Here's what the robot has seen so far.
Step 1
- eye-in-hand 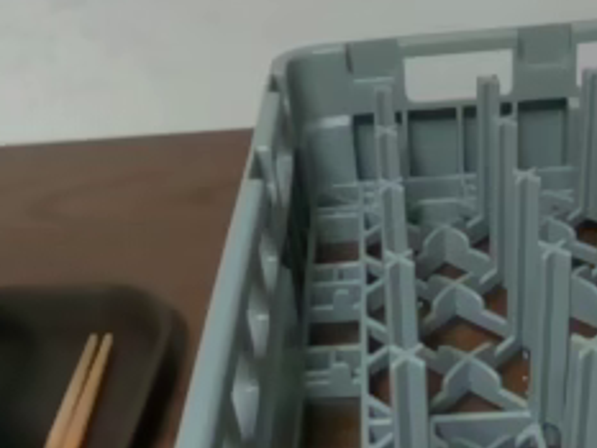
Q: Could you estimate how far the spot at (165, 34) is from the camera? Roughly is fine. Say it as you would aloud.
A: Fifty-nine centimetres
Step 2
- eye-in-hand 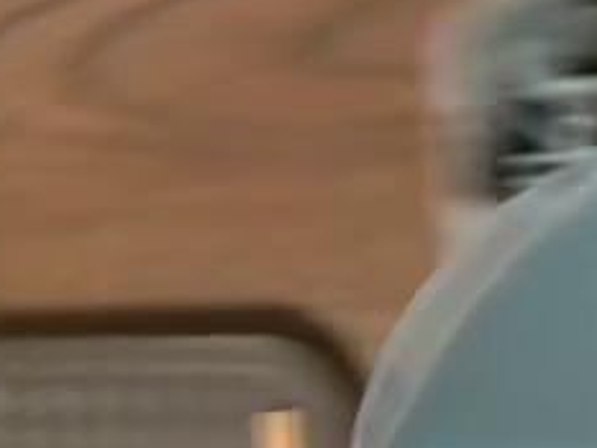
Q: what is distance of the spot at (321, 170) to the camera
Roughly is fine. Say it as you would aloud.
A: Thirty-six centimetres
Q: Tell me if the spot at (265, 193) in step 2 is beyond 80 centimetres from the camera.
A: No
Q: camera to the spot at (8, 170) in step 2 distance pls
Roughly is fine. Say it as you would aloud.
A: Forty centimetres
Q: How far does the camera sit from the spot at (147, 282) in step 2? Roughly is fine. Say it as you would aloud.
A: Thirty-eight centimetres
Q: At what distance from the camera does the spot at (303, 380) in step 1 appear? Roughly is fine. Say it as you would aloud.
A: Thirty-five centimetres
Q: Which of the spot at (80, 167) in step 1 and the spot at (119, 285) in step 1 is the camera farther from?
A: The spot at (80, 167) in step 1
